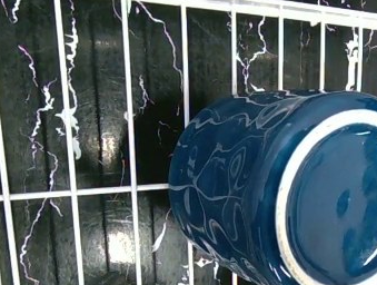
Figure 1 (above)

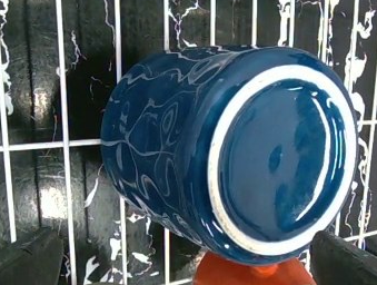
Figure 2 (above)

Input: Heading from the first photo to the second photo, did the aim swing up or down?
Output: down
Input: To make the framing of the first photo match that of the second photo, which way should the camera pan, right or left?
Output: right
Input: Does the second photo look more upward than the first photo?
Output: no
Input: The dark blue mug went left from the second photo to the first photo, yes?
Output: no
